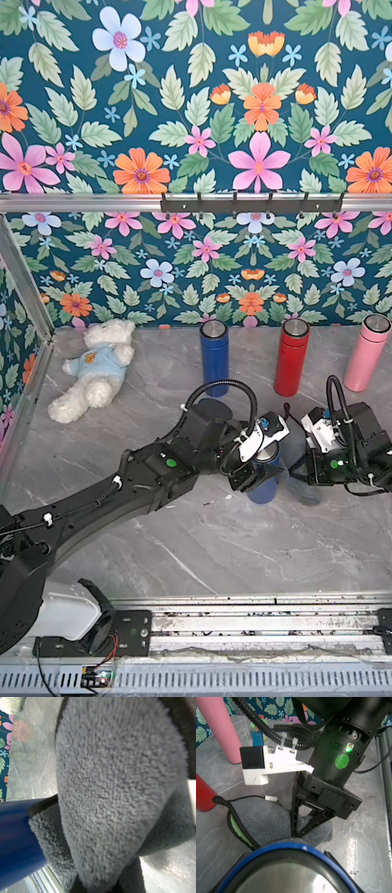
The distance from the camera to point (194, 824) comes out to 6.5 cm.
The Euclidean distance from point (186, 863) to point (49, 718) measures 38.8 cm.
Measured from the camera, the closer of point (165, 883) and point (52, 879) is point (165, 883).
Point (186, 863) sits 12.5 cm from the camera.
The camera sees point (75, 885) at a depth of 6.8 cm.
The vector from point (52, 879) to point (194, 824) has a length of 33.8 cm.
